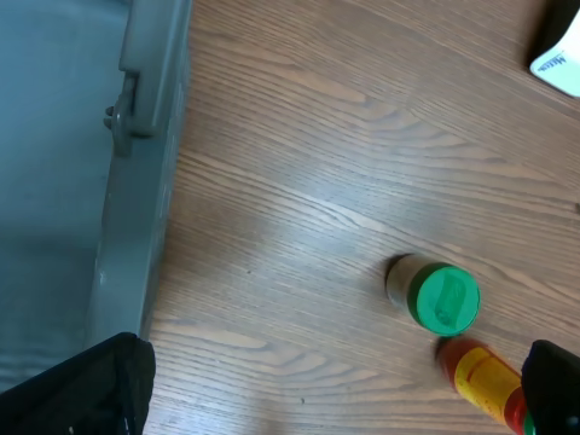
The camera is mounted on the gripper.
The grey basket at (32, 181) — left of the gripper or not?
yep
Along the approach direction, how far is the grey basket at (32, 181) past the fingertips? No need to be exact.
26 cm
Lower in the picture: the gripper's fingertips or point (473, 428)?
point (473, 428)
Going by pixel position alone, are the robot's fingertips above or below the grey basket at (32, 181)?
below
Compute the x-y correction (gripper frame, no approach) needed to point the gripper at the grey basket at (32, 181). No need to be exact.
left by 28 cm and down by 5 cm
